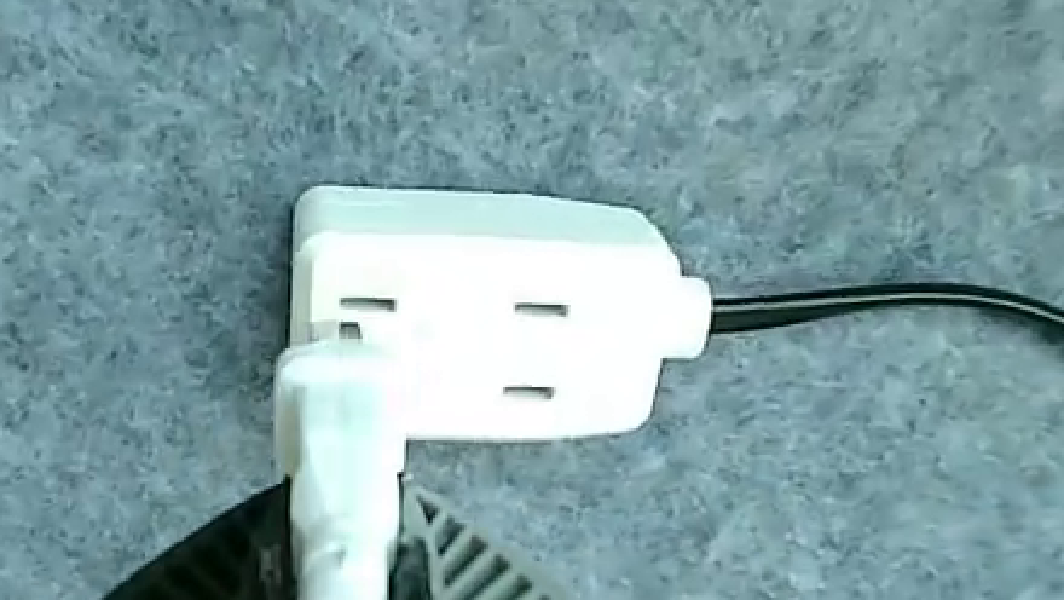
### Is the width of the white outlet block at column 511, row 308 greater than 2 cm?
Yes.

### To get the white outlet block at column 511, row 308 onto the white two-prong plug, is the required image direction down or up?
down

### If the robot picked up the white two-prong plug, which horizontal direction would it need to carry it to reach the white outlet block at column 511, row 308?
right

